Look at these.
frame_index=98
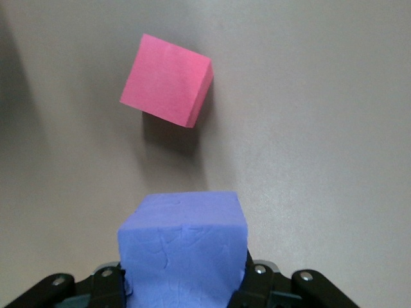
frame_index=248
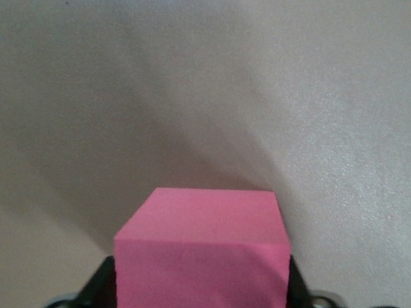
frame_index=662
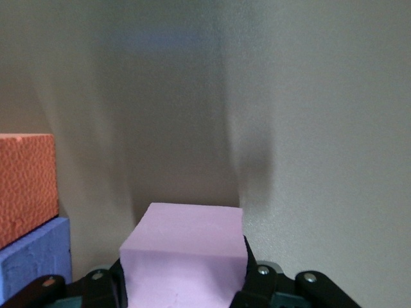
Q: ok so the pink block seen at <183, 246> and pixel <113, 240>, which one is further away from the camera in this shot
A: Pixel <113, 240>
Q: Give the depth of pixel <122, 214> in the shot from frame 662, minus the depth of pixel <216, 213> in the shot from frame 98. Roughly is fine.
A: 5 centimeters
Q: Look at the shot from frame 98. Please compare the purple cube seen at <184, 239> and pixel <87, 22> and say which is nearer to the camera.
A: The purple cube seen at <184, 239>
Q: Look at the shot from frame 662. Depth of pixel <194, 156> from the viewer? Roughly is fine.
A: Roughly 17 centimeters
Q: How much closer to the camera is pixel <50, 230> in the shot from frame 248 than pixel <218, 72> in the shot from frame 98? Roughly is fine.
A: 7 centimeters
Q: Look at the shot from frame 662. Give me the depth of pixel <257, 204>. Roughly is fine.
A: Roughly 17 centimeters
